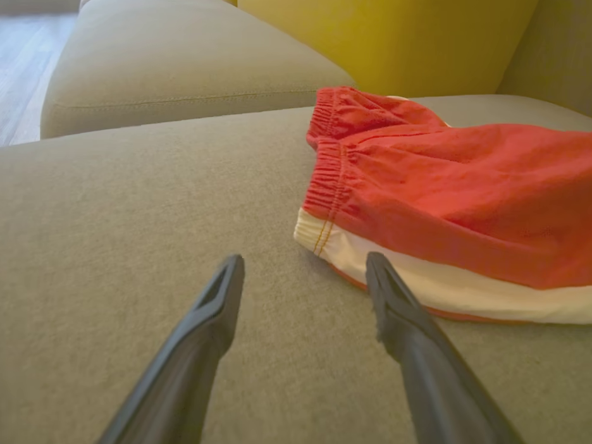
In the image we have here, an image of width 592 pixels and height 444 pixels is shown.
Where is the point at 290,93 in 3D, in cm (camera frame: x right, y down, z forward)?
(-0.9, -22.7, 55.7)

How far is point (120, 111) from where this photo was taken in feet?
1.522

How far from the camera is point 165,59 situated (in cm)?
53.4

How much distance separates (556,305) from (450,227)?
0.251 feet

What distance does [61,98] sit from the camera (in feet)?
1.503

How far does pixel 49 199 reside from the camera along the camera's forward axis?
0.210 m

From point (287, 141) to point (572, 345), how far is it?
248mm

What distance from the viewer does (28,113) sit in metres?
1.174

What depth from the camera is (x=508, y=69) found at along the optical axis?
687 mm

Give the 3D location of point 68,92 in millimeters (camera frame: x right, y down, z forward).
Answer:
(-337, -193, 464)

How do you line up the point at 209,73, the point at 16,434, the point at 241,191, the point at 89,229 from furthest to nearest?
the point at 209,73 > the point at 241,191 > the point at 89,229 > the point at 16,434

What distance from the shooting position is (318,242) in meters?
0.162

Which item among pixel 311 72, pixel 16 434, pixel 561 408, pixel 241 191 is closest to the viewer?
pixel 16 434

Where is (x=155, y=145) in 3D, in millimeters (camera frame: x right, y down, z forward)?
(-123, -68, 278)

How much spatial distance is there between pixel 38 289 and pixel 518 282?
251 millimetres

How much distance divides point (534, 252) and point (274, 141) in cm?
21.5

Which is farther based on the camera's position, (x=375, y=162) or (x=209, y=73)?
(x=209, y=73)

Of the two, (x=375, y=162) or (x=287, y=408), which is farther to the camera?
(x=375, y=162)

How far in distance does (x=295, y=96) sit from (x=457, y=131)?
0.402 meters

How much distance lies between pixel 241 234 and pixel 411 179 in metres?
0.105

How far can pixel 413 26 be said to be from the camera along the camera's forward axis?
21.74 inches

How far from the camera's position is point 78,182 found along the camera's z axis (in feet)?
0.745

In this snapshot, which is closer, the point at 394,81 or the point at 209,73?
the point at 209,73
